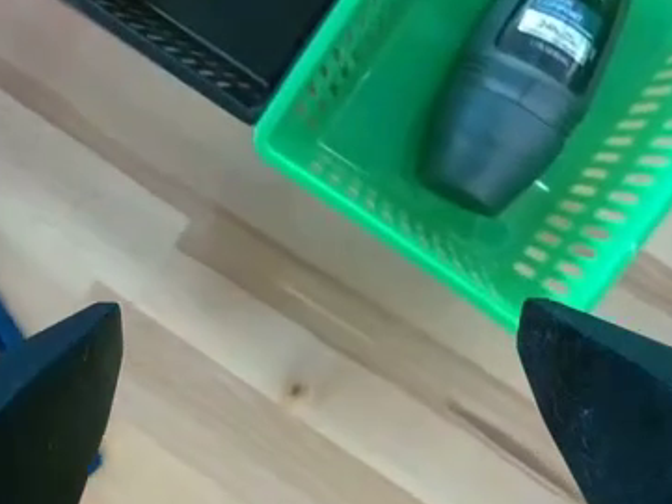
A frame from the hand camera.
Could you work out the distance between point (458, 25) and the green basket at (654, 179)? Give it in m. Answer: My estimate is 0.090 m.
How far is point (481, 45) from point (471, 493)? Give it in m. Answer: 0.173 m
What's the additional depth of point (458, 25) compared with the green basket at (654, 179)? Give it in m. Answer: That's about 0.040 m.
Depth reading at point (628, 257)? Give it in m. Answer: Somewhere near 0.187 m.
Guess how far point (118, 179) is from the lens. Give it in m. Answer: The depth is 0.239 m.
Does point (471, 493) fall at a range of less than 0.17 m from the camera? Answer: Nope.
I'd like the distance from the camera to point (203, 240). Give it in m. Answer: That's 0.242 m.
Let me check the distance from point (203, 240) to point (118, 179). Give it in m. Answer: Estimated: 0.043 m.
